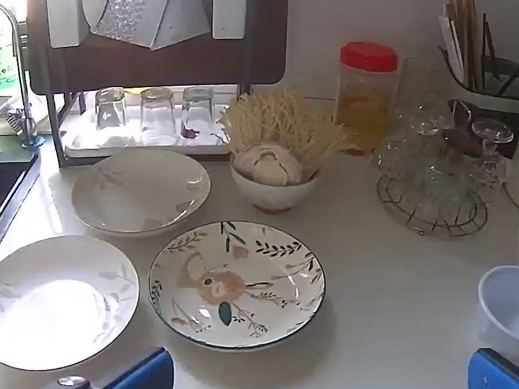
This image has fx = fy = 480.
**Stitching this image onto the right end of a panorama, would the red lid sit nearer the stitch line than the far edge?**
no

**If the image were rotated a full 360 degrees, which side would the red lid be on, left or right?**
right

